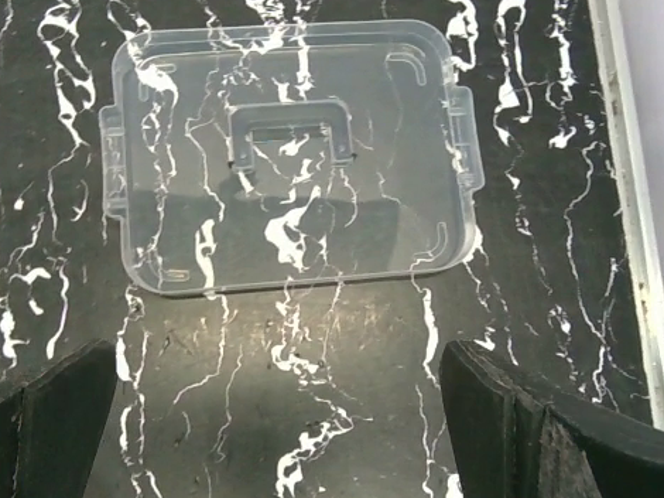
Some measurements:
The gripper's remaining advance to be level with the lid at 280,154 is 9 in.
